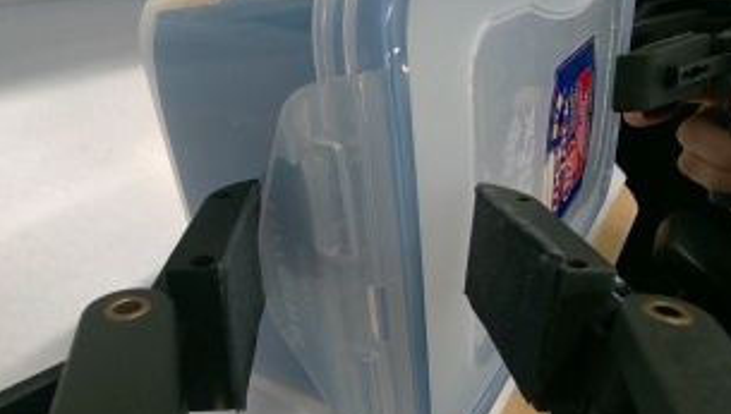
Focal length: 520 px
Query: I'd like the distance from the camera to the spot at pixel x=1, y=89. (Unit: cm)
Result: Around 18.7 centimetres.
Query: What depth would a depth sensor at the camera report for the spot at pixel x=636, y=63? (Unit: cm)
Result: The spot at pixel x=636, y=63 sits about 22.4 centimetres away.
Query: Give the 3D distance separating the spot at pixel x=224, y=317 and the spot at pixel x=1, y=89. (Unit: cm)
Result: ~16.7 centimetres
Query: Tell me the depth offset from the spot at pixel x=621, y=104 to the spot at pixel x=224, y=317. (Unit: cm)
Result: Just about -15.3 centimetres.
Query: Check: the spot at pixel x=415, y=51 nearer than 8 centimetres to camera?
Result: No.
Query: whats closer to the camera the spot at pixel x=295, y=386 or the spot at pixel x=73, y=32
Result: The spot at pixel x=295, y=386 is closest.
